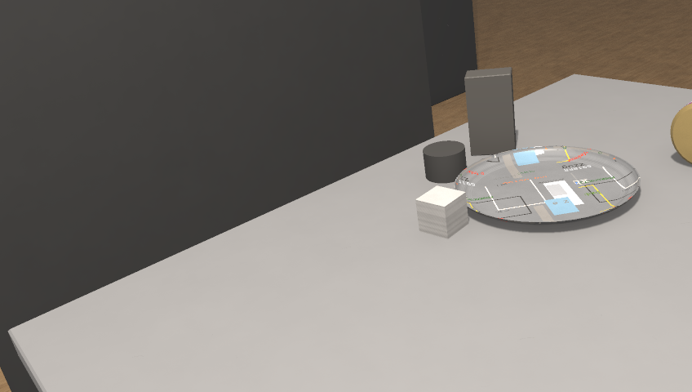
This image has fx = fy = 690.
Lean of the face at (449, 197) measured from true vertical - 89°
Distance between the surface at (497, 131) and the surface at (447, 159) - 0.081 meters
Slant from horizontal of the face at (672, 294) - 0°
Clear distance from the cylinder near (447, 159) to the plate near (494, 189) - 0.005 meters
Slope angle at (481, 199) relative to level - 0°
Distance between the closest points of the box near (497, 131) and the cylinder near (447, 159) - 0.030 meters
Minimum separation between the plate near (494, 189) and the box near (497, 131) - 0.017 meters
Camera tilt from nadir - 66°
